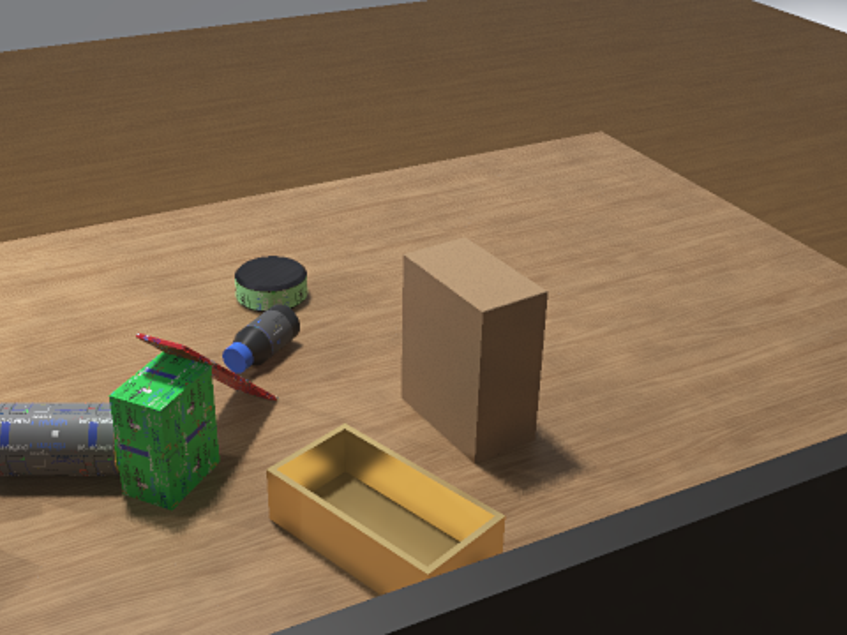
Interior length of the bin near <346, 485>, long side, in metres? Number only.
0.175

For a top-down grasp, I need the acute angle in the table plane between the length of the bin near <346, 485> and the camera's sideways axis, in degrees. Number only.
42

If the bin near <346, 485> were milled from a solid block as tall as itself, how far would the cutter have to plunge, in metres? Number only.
0.049

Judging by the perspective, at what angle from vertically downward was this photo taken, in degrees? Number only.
60

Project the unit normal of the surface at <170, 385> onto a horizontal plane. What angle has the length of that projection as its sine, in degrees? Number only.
1

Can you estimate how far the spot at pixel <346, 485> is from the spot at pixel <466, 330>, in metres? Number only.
0.179

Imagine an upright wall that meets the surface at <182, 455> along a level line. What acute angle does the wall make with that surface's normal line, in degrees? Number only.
90

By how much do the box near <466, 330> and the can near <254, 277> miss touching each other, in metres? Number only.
0.220

